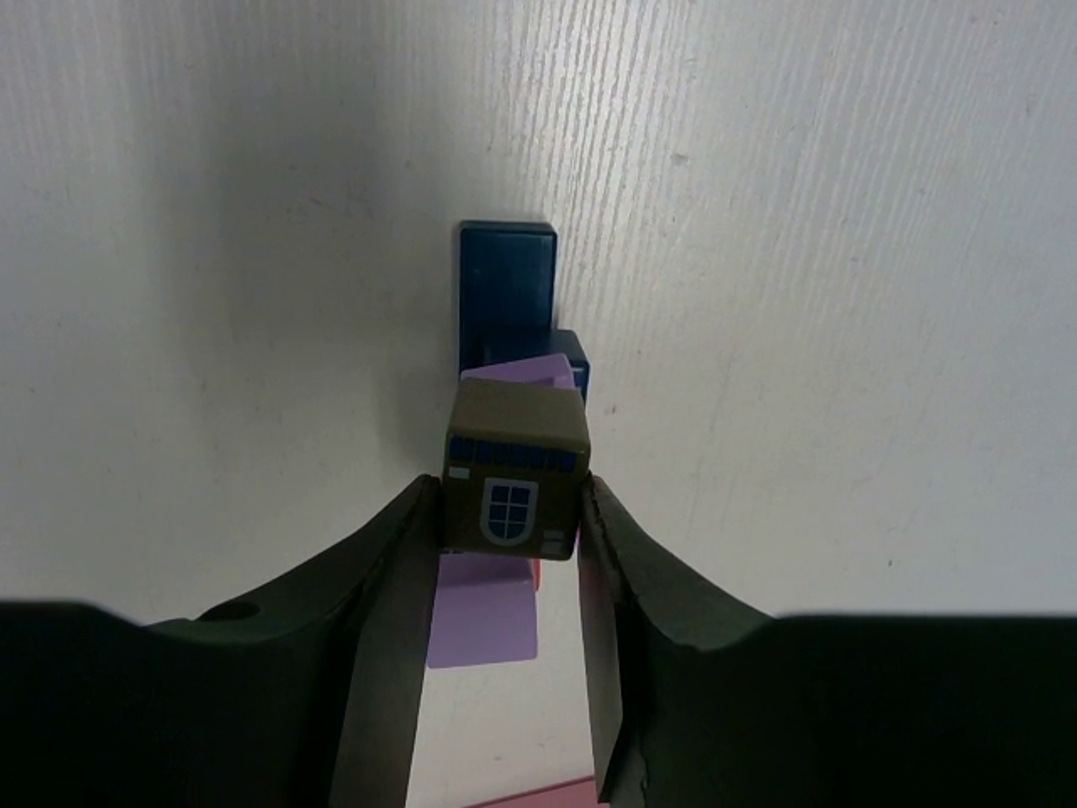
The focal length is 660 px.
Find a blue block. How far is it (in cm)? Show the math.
Position in the image: (507, 256)
Opposite edges: (460, 297), (552, 297)
Apparent span = 552 - 460 = 92 px
True span ≈ 2.9 cm
Depth = focal length * true span / apparent span = 660 * 2.9 / 92 = 20.8 cm
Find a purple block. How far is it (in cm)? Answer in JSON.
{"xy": [483, 623], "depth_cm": 16.9}
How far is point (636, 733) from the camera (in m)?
0.065
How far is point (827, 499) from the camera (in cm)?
27.8
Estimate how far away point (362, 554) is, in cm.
9.5
